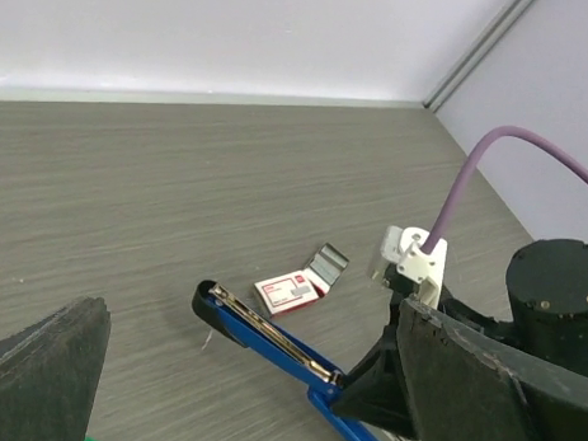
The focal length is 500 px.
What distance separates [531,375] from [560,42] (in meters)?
0.966

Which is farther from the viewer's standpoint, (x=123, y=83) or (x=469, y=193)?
(x=469, y=193)

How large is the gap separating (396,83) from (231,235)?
1.840ft

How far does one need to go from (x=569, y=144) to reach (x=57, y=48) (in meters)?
0.821

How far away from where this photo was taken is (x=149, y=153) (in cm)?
58.8

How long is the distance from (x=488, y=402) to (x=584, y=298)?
0.222 m

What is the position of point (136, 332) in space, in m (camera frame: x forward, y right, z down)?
(0.440, -0.143, 0.101)

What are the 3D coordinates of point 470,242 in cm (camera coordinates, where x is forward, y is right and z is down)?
(80.3, 27.7, 3.5)

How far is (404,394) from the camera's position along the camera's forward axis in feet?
1.201

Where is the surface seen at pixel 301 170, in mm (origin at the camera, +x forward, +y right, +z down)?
(709, 10, -69)

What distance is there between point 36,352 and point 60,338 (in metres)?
0.012

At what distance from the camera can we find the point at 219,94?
0.740 metres

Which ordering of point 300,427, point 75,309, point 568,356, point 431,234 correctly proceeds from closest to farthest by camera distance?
point 75,309
point 568,356
point 431,234
point 300,427

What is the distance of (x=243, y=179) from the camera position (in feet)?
2.093

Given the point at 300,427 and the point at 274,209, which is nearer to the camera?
the point at 300,427

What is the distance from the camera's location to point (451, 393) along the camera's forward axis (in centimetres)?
10.9

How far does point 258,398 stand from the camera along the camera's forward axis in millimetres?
457

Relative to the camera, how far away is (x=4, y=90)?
547mm

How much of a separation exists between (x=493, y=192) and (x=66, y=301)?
0.779m

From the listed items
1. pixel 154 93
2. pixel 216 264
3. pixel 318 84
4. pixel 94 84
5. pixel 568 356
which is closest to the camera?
pixel 568 356

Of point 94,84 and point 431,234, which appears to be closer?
point 431,234

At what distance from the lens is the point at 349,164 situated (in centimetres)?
77.6

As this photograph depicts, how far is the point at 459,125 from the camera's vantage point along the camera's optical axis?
41.31 inches
